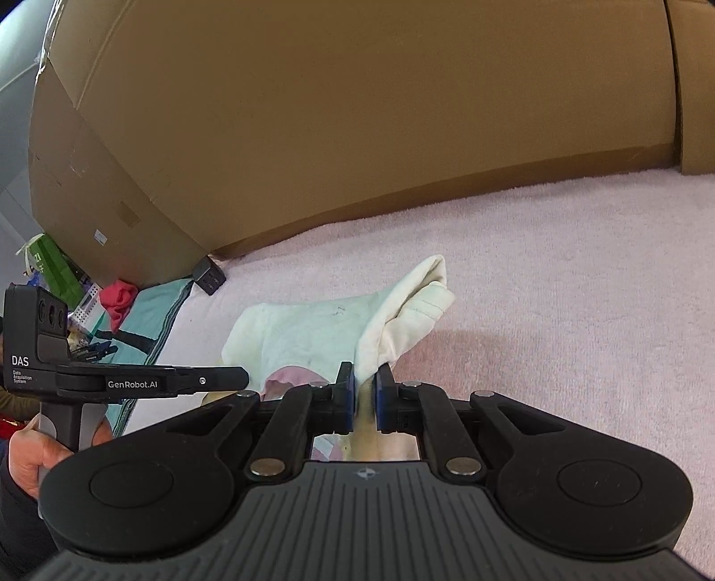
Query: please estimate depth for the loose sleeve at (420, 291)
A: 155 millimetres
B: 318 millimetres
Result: A
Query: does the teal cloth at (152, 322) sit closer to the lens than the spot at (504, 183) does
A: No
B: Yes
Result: A
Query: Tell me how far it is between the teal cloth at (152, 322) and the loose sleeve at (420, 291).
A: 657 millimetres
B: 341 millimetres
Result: A
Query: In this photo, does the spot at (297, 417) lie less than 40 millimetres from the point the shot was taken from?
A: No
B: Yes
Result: A
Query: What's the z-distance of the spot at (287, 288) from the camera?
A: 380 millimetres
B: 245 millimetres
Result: A
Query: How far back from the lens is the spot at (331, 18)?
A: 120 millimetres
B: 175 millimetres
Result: B
